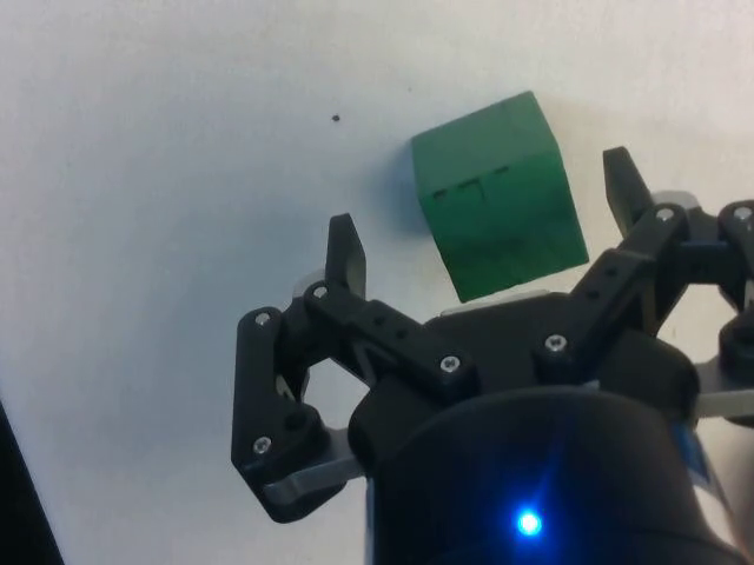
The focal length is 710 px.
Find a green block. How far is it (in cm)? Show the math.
Pixel: (501, 211)
Opposite edges: (427, 219), (565, 174)
Size in the image = sqrt((565 - 427)^2 + (219 - 174)^2) = 145 px
Physical size ≈ 4.6 cm
Distance = focal length * physical size / size in the image = 710 * 4.6 / 145 = 22.5 cm
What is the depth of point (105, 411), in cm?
36.7
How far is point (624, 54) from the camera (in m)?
0.26
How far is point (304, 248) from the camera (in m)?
0.31
